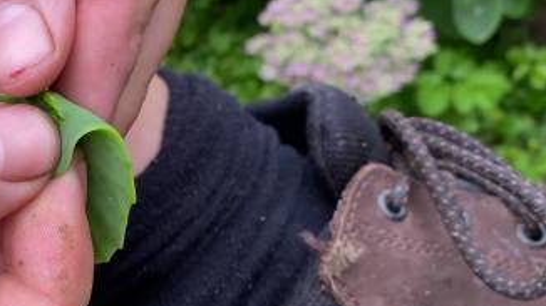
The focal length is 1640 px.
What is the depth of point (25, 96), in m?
0.331
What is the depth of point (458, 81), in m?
0.552
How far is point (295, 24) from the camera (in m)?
0.540
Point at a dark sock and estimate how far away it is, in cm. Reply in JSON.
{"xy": [205, 244], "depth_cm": 42.1}
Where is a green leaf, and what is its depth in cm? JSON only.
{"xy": [97, 164], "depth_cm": 33.3}
